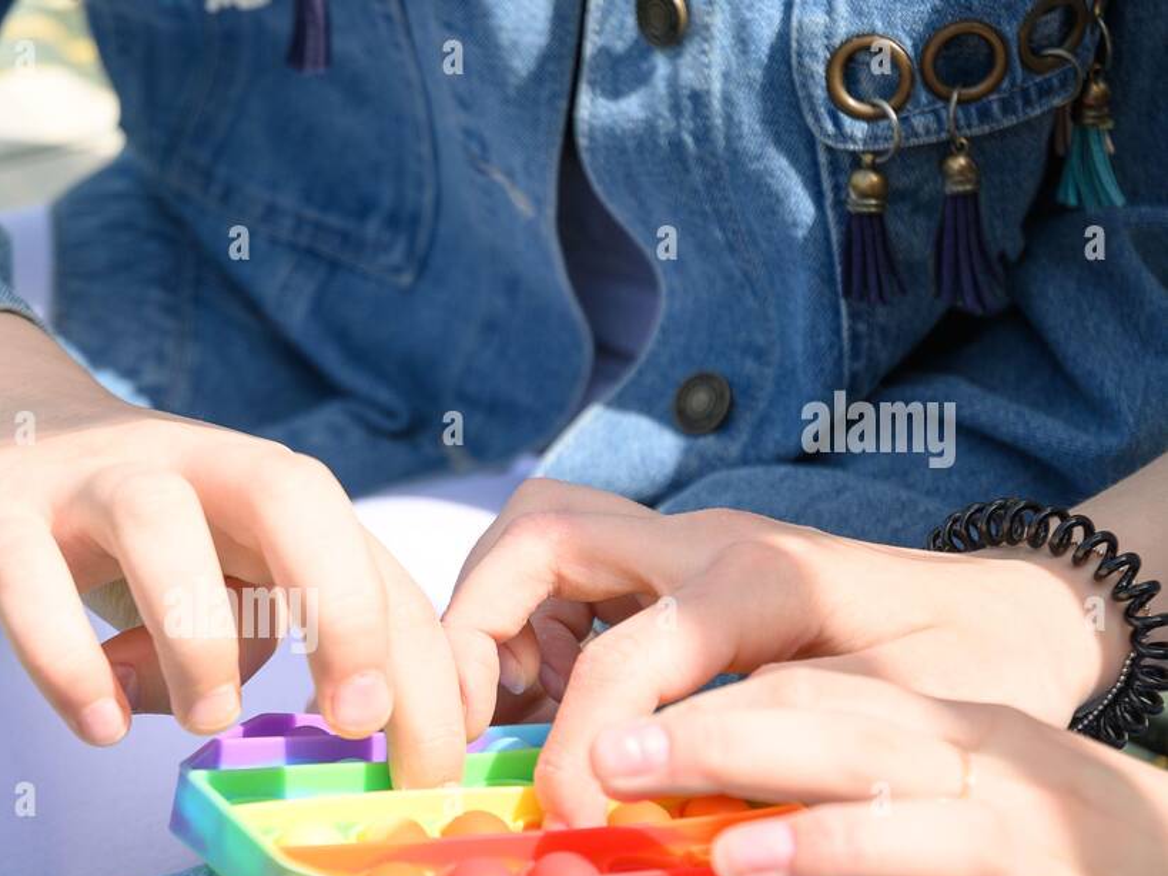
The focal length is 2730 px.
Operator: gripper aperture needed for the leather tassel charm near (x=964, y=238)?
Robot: about 1 centimetre
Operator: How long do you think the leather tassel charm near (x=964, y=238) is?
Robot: about 4 centimetres
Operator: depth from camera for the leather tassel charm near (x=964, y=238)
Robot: about 61 centimetres
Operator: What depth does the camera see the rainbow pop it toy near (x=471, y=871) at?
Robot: about 50 centimetres
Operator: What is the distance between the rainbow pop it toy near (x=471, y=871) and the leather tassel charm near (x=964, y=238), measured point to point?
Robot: about 21 centimetres
